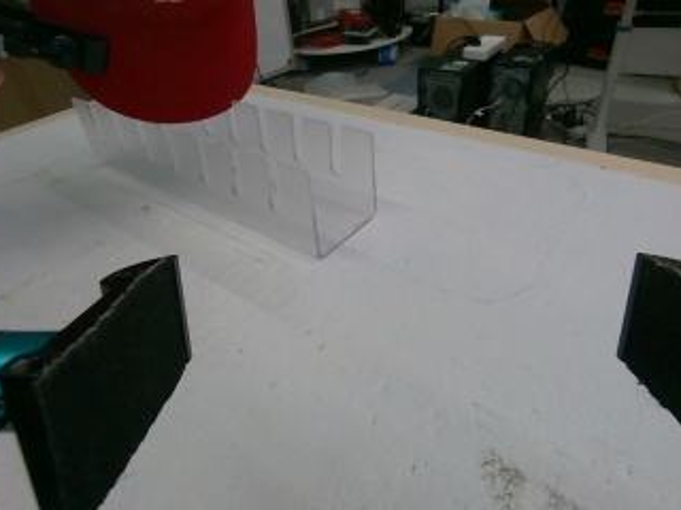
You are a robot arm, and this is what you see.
Question: please estimate depth for the point at (496,83)
(Unit: centimetres) Roughly is fine. Say it as you would aloud.
Answer: one hundred sixty-seven centimetres

Question: please estimate depth for the point at (486,432)
(Unit: centimetres) Roughly is fine. Say it as you would aloud.
Answer: twenty centimetres

Question: please estimate depth for the point at (609,256)
(Unit: centimetres) Roughly is fine. Say it as you would aloud.
Answer: twenty-nine centimetres

Question: please estimate depth for the point at (482,132)
(Unit: centimetres) Roughly is fine. Say it as you would aloud.
Answer: forty-nine centimetres

Question: please estimate depth for the point at (133,432)
(Unit: centimetres) Roughly is fine. Say it as you would aloud.
Answer: seven centimetres

Question: please estimate depth for the point at (343,177)
(Unit: centimetres) Roughly is fine. Say it as you would aloud.
Answer: thirty-five centimetres

